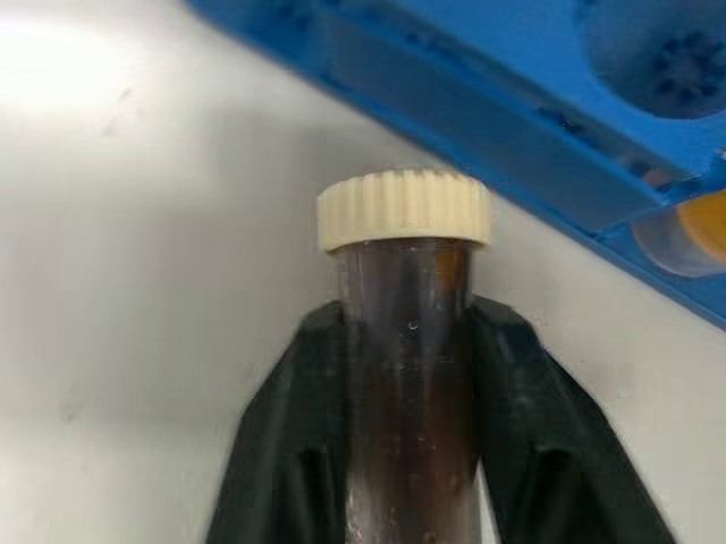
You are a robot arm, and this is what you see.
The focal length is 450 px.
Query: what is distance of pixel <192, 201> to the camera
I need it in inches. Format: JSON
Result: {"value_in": 4.3}
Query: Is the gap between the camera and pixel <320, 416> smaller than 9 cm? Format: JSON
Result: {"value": true}
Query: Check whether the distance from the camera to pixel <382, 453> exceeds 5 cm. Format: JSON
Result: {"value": true}
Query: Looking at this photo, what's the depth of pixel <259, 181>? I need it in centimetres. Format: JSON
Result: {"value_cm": 10.9}
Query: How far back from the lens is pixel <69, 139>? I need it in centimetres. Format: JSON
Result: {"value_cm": 11.1}
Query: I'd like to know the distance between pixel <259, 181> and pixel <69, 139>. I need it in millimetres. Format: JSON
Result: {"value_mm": 49}
